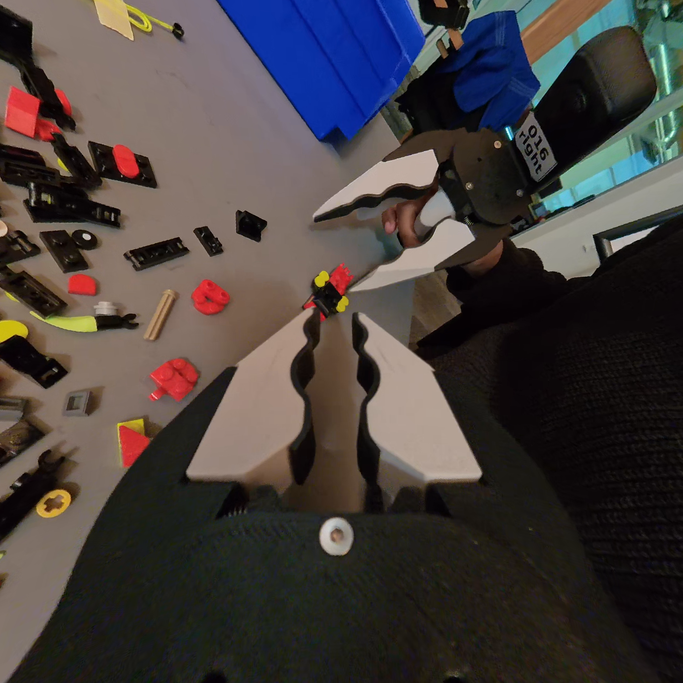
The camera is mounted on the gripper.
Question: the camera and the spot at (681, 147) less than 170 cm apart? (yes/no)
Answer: No

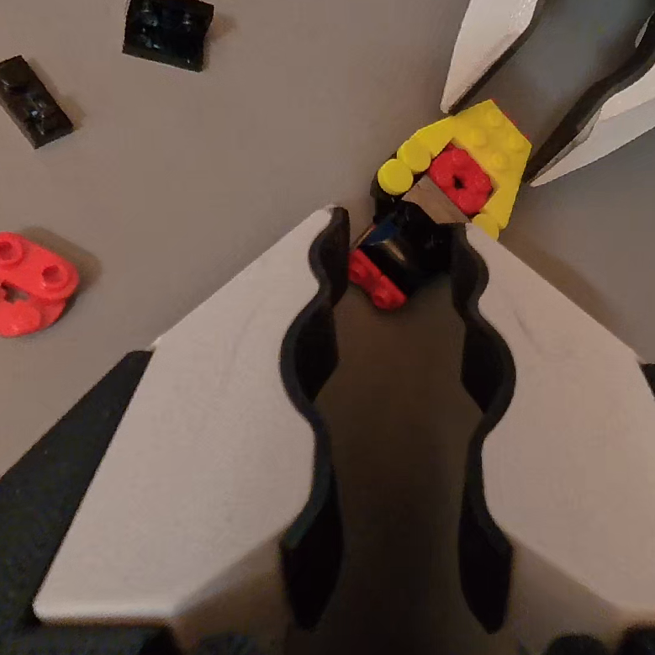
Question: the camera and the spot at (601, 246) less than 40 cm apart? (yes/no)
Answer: Yes

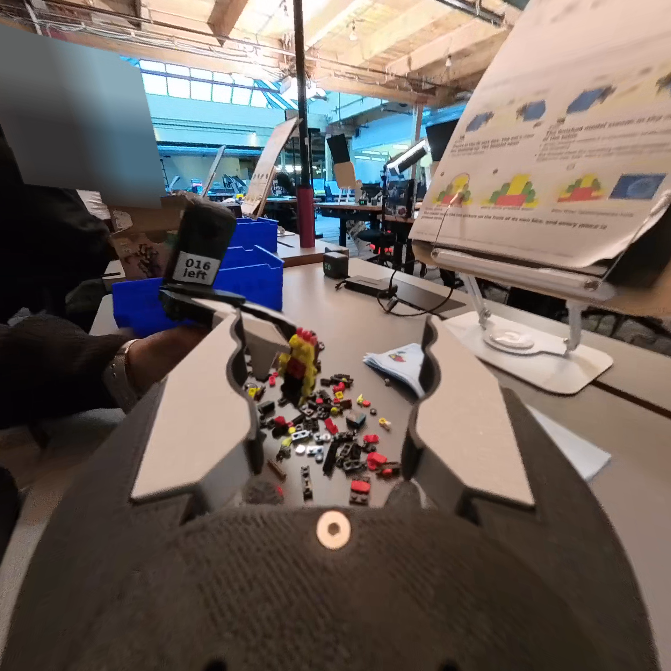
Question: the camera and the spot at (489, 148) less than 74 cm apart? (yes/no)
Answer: Yes

